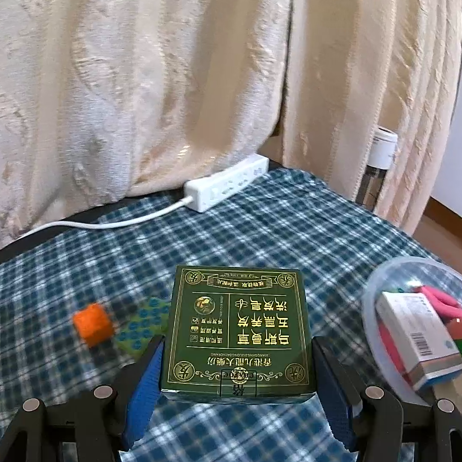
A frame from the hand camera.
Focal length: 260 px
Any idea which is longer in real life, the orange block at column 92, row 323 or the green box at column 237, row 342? green box
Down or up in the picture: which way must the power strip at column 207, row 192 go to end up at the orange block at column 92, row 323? down
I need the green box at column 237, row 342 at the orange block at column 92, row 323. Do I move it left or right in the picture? left
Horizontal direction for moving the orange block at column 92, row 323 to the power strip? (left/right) right
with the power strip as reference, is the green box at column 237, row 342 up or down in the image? down
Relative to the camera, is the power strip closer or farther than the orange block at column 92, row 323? farther
